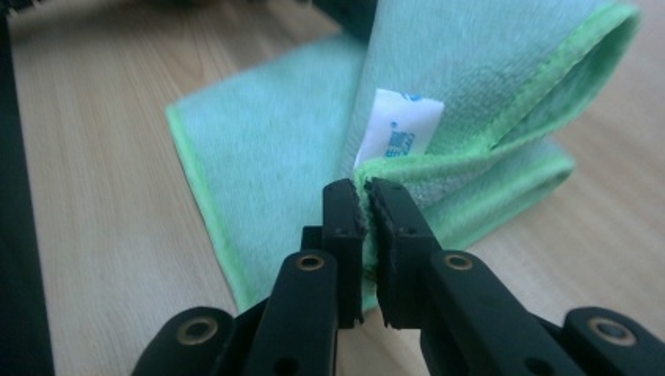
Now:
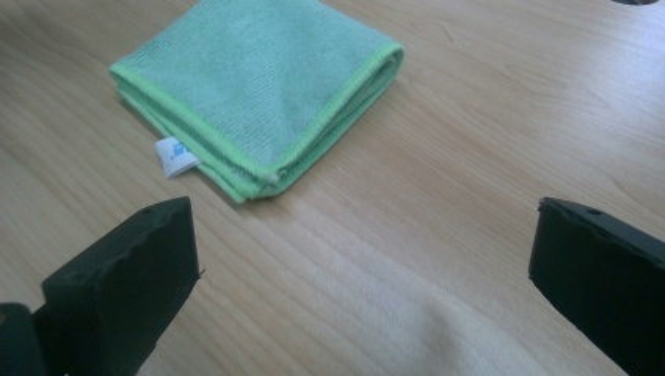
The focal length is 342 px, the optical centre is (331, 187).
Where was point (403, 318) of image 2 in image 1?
out of view
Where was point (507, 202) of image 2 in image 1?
out of view
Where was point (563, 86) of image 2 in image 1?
out of view
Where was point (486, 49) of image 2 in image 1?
out of view
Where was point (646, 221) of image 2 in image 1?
out of view
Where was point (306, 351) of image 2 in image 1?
out of view
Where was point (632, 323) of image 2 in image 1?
on the gripper
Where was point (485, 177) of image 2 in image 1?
out of view
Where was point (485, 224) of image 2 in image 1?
out of view
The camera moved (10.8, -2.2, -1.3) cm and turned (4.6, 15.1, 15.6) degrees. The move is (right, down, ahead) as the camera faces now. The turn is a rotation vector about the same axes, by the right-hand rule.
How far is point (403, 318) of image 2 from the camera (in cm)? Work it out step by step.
In image 1: out of view, so can't triangulate
Depth ≈ 13.9 cm
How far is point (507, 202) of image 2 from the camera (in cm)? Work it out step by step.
In image 1: out of view, so can't triangulate
Depth ≈ 16.4 cm
